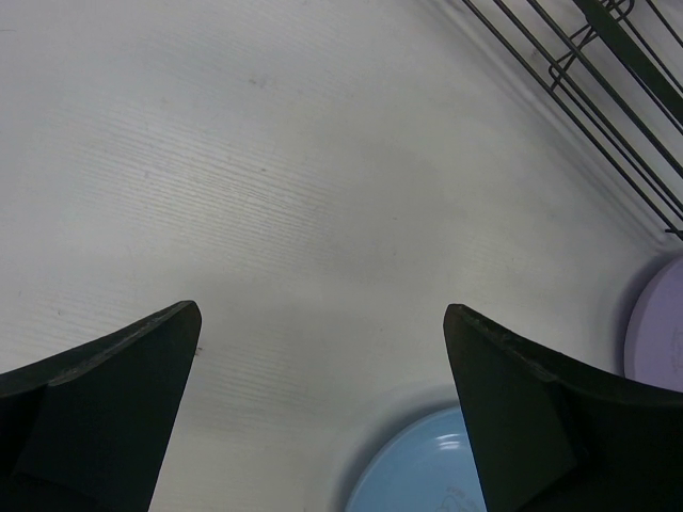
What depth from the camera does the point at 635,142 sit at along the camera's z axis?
0.362 metres

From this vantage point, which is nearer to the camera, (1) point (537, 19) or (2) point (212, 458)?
(2) point (212, 458)

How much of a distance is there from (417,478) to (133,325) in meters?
0.272

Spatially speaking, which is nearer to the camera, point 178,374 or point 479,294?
point 178,374

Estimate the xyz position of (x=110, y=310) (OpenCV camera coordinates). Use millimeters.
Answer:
(-142, 30, 259)

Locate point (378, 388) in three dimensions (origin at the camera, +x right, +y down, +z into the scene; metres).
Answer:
(0.031, 0.094, 0.309)

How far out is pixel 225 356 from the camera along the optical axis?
10.97 inches

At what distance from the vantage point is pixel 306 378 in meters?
0.294

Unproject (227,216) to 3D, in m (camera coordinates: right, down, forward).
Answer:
(-0.073, -0.031, 0.277)

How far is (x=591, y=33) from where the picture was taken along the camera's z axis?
340 millimetres

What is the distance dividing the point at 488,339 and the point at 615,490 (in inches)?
1.87

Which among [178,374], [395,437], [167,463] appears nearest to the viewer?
[178,374]

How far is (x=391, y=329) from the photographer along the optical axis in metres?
0.311

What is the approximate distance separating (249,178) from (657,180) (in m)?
0.347

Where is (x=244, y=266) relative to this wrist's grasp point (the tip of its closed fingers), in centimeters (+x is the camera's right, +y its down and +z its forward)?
(-5.6, -1.5, 13.1)

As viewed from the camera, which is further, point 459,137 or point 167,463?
point 459,137

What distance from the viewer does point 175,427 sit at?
0.889ft

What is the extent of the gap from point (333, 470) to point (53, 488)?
0.843 feet

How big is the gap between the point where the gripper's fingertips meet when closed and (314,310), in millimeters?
146

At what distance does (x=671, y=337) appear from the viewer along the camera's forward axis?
1.261 ft

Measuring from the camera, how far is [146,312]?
26.4cm

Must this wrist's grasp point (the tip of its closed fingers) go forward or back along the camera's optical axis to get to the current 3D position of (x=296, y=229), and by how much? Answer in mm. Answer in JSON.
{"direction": "forward", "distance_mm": 140}

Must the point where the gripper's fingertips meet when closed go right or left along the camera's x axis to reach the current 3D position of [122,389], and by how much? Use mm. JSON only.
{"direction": "left", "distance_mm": 45}

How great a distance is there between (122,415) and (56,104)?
0.233 metres

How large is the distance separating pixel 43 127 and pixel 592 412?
30.2 cm

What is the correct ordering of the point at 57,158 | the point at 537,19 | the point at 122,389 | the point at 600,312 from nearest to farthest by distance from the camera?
1. the point at 122,389
2. the point at 57,158
3. the point at 537,19
4. the point at 600,312

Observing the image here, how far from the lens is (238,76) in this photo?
0.907 ft
